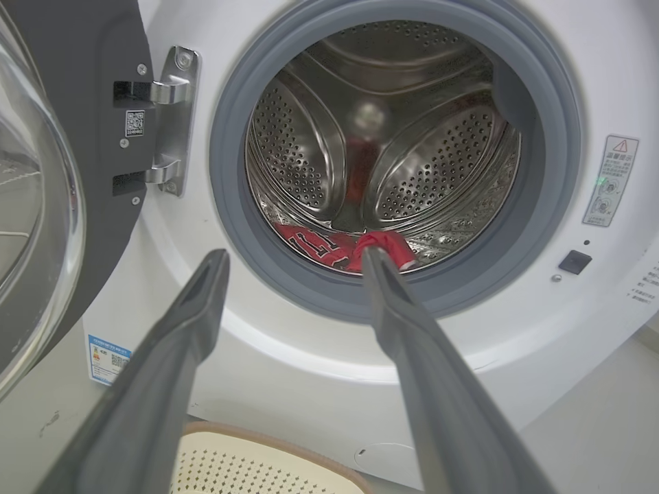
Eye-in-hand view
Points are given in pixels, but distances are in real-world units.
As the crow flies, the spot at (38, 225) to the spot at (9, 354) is 8 cm.
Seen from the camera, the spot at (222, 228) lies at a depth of 37 cm.
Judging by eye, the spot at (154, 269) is 38 cm from the camera.
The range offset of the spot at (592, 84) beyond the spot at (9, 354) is 8 cm.
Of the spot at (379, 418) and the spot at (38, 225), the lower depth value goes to the spot at (38, 225).
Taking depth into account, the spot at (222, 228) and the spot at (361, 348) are 23 cm apart.
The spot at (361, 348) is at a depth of 44 cm.
